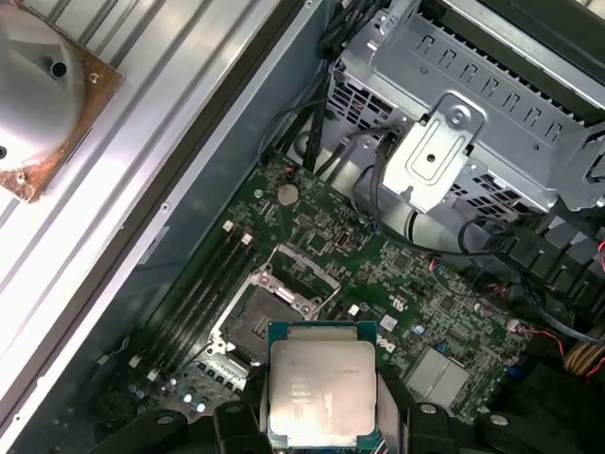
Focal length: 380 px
What distance is there between point <103, 341> and point <544, 374>, in millimeters? A rough figure will do. Tell me briefly.
About 356 mm apart.
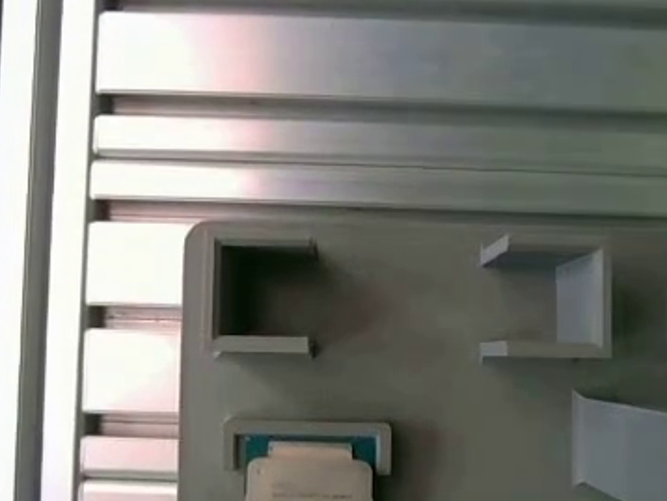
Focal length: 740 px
What distance is there between point <617, 170> and point <312, 375>, in millimeters? A rough figure will do. Tell me briefly.
About 137 mm apart.
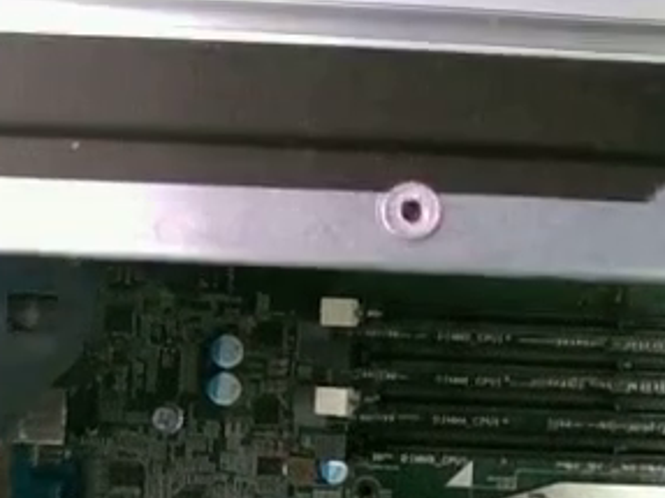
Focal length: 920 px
What distance is there between point <547, 385> and point <202, 135>, in millimeters? A rough figure will do. Tell me briefly.
About 164 mm apart.
